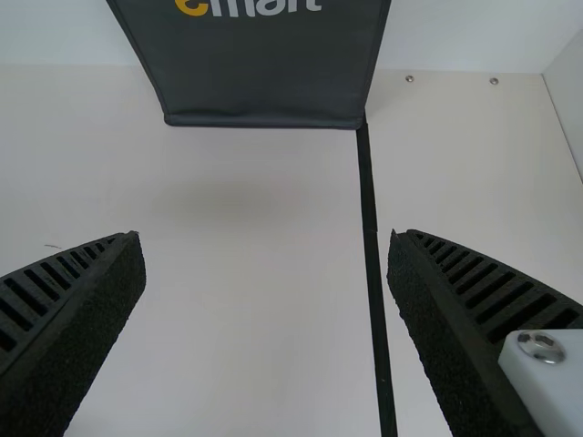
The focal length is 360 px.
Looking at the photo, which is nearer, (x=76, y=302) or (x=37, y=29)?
(x=76, y=302)

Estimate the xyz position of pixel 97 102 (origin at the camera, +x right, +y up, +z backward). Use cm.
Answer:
(-30.7, 18.2, -55.8)

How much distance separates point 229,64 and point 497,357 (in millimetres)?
448

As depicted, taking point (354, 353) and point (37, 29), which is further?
point (37, 29)

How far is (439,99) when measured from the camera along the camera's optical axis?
22.37 inches

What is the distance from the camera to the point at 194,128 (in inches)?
21.18

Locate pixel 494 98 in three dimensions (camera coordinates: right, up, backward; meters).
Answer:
(0.325, 0.192, -0.570)

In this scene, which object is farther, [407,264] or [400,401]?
[400,401]

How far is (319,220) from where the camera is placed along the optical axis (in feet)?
1.566

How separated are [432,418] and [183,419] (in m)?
0.266

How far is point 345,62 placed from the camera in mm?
440

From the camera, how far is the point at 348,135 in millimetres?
537

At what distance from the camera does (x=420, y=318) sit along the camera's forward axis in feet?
0.297

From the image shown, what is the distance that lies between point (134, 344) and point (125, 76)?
425mm

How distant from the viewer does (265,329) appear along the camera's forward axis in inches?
16.45

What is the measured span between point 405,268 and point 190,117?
1.615 feet

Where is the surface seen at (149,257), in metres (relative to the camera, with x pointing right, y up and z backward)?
(-0.181, -0.050, -0.453)

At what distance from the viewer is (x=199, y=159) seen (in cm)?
51.5

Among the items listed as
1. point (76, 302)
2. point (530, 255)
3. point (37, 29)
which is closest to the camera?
point (76, 302)

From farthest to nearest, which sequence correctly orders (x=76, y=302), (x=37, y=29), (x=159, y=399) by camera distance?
(x=37, y=29) → (x=159, y=399) → (x=76, y=302)

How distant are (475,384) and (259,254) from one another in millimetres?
399

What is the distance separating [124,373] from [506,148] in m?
0.593

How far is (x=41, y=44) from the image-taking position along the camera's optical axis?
1.827 ft
